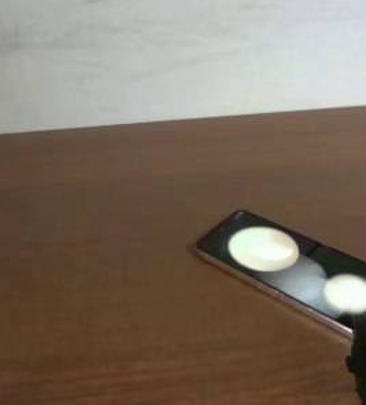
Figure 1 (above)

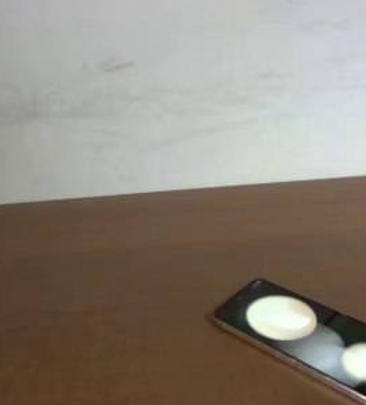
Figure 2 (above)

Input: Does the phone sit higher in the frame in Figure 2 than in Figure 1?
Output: No
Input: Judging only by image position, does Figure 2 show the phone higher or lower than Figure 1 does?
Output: Lower
